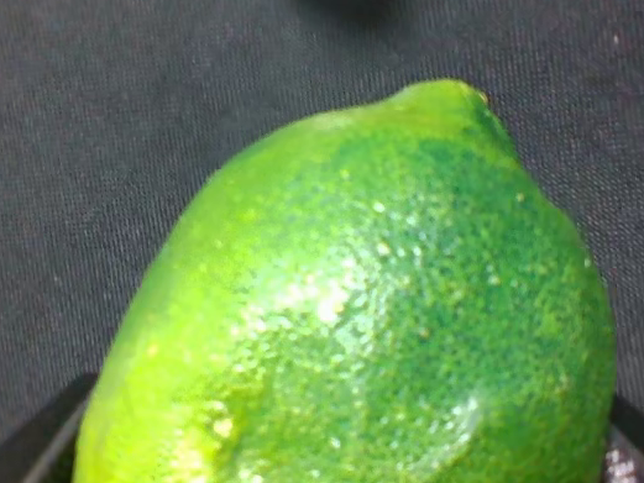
For this image, determine the depth of the lime at pixel <350, 327>. Answer in millimetres. Just the number.
80
Between the point at <433, 220> and the point at <643, 319>, what's closest to the camera?
point at <433, 220>
Which is nearer to the camera, would you say: the point at <50, 316> or the point at <375, 365>?
point at <375, 365>
Which is nearer to us in this shot, the point at <289, 386> or the point at <92, 6>?
point at <289, 386>
What's the depth of the point at <302, 341> in this frame in millimetres? Just the number.
81
